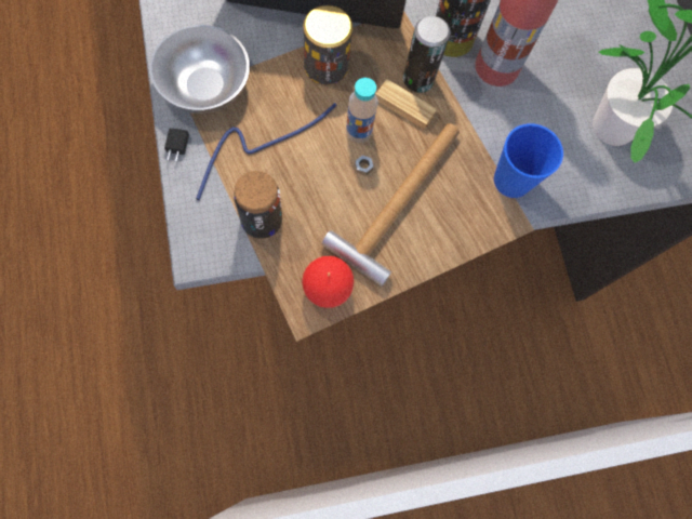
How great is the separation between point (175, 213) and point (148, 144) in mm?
926

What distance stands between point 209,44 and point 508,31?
18.59 inches

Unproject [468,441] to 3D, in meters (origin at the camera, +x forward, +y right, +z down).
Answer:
(1.652, 0.307, 0.456)

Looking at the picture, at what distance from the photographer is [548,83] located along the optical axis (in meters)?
1.11

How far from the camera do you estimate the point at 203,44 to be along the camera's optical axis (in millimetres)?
1070

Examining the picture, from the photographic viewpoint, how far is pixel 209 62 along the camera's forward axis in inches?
42.48

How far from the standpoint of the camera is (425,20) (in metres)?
0.97

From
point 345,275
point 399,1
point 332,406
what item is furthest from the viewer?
point 332,406

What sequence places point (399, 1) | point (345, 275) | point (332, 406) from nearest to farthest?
point (345, 275)
point (399, 1)
point (332, 406)

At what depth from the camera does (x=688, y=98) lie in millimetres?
1114

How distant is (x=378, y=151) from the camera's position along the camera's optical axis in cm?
105.3

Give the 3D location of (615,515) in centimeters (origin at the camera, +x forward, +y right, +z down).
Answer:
(161.9, 66.2, 62.8)

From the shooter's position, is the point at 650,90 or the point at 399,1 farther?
the point at 399,1

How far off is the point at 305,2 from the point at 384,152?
28.3cm

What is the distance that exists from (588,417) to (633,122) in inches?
37.19

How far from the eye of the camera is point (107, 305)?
5.593 ft

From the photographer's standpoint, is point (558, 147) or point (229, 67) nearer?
point (558, 147)

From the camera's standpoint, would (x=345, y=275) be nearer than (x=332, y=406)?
Yes

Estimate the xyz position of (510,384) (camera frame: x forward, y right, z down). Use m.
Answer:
(1.700, 0.425, 0.322)

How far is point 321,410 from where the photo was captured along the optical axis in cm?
165.5

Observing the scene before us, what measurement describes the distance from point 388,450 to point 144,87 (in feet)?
3.99

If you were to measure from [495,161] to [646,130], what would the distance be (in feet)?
0.82

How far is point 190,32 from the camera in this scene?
1.05 m
